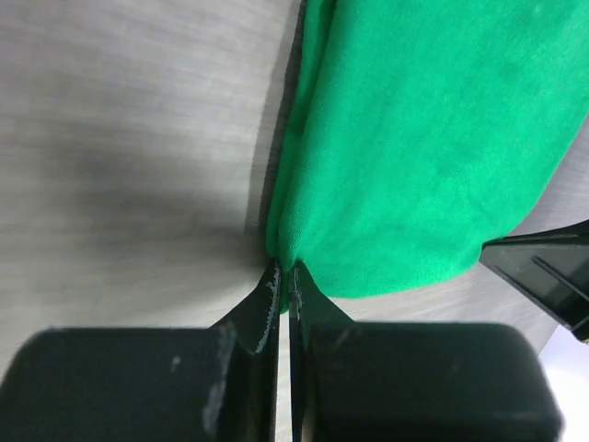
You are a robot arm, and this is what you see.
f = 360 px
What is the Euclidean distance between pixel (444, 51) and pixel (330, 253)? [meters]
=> around 0.095 meters
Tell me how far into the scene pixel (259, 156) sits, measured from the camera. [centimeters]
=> around 12.4 centimeters
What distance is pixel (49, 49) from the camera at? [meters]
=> around 0.080 meters
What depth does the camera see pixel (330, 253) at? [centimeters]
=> around 15.7 centimeters
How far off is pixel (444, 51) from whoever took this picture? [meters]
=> around 0.145 meters
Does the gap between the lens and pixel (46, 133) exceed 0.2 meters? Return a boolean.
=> false
